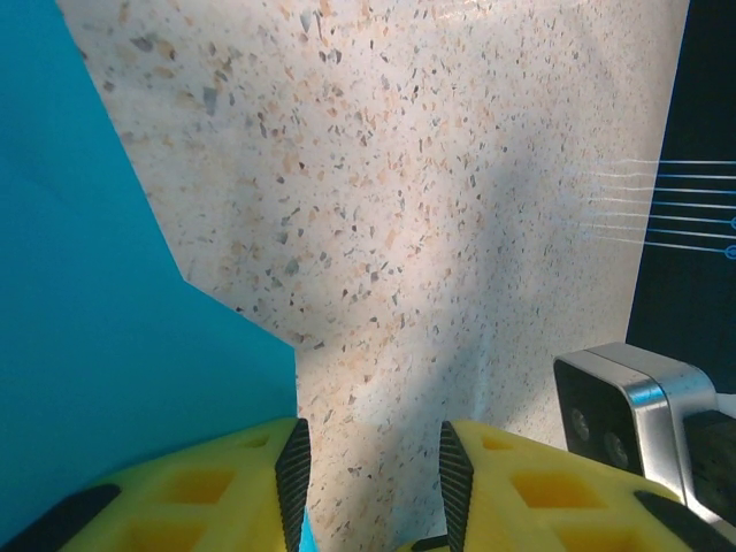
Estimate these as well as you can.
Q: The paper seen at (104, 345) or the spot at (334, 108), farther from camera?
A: the spot at (334, 108)
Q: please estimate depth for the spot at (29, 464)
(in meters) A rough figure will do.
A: 0.06 metres
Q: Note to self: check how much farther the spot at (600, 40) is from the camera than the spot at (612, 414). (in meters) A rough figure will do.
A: 0.13 metres
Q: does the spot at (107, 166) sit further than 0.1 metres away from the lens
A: nope
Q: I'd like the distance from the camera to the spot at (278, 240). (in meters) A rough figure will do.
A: 0.09 metres
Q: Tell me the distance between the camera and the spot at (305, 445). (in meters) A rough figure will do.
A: 0.09 metres
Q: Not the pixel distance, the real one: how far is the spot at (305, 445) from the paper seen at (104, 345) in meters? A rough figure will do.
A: 0.04 metres
